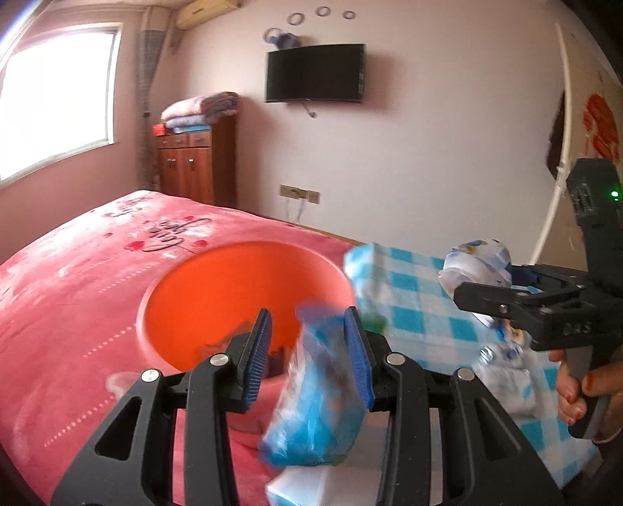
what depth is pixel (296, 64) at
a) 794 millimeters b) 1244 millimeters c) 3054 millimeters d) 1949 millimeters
b
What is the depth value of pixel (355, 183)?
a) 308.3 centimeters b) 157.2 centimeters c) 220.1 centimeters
b
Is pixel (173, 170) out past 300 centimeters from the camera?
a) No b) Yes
a
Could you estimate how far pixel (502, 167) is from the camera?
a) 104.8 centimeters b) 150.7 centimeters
a
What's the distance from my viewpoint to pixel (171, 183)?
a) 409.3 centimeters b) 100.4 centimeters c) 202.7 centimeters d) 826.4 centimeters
c
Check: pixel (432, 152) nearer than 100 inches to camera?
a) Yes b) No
a
